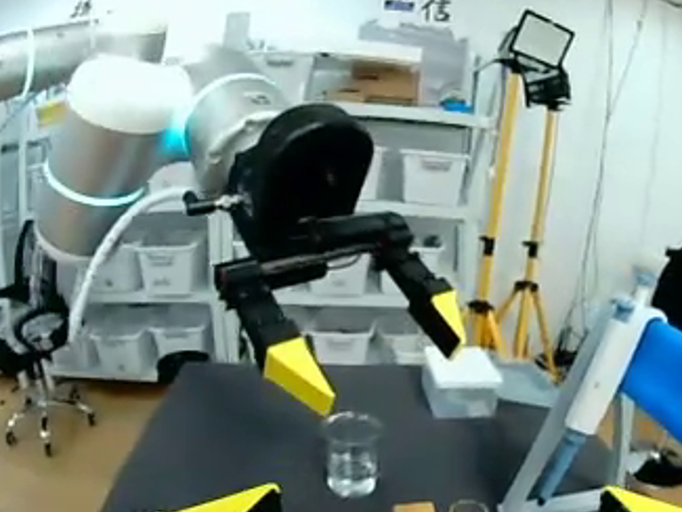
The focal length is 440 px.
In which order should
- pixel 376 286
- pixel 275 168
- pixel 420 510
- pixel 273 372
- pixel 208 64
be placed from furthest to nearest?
1. pixel 376 286
2. pixel 208 64
3. pixel 420 510
4. pixel 275 168
5. pixel 273 372

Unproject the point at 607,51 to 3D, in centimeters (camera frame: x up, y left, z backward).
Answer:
(136.0, -151.8, -217.7)

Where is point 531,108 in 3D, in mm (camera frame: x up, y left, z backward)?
(878, -1019, -2251)

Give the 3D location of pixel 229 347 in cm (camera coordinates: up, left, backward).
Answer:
(-41.5, 54.7, -206.7)

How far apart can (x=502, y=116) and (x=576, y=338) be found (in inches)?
63.61

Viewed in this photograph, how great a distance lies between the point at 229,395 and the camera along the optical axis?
2.262 feet

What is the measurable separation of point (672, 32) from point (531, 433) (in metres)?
3.05

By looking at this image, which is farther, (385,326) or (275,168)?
(385,326)

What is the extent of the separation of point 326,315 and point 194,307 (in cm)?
71.4

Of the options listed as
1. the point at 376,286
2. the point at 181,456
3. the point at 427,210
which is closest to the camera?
the point at 181,456

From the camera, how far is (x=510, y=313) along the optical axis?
2.39 metres

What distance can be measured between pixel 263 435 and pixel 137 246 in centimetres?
158.0

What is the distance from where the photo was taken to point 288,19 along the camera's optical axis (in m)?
2.21

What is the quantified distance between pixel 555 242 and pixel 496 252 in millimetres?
385

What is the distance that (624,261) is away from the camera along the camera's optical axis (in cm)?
242.2

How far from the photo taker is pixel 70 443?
1.62 metres

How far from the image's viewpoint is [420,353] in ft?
6.71

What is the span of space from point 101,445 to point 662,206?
3.46 m

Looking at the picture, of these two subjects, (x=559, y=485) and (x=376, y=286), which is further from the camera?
(x=376, y=286)

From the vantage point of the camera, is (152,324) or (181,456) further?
(152,324)

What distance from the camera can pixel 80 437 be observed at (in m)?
1.68

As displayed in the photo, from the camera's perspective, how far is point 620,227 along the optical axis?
2388 mm

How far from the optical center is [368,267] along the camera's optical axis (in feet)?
6.85
